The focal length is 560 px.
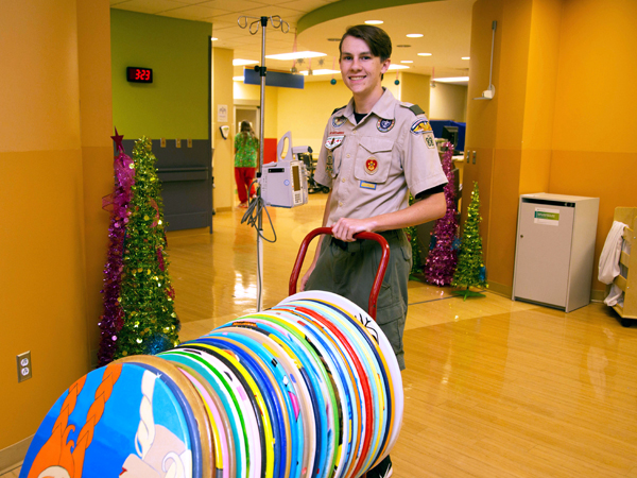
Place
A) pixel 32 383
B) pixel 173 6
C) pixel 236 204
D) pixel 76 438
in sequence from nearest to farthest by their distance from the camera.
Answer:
pixel 76 438
pixel 32 383
pixel 173 6
pixel 236 204

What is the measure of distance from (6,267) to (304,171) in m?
1.44

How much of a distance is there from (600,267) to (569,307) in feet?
1.37

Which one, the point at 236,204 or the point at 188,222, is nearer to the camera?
the point at 188,222

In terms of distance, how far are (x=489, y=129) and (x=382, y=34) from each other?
368 cm

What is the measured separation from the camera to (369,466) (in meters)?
1.60

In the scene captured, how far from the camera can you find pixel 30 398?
2.43 metres

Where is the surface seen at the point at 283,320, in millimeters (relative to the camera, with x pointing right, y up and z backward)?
(-90, -212, -1466)

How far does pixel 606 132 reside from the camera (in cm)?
481

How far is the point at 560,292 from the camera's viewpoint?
186 inches

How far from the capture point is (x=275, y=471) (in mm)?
1209

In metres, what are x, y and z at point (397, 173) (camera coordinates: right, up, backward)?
(0.27, 0.23, -1.94)

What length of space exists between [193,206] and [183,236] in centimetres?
43

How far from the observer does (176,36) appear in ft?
23.9

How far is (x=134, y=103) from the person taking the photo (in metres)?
7.04

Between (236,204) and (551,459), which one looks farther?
(236,204)

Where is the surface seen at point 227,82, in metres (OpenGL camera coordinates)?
(-1.54, 2.66, -9.52)

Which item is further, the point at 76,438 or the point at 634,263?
the point at 634,263

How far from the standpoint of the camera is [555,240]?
15.4 ft

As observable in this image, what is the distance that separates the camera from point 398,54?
9.87 m

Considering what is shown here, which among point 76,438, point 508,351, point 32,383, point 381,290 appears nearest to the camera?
point 76,438

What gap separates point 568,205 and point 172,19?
17.4ft

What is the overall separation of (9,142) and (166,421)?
1.67 metres
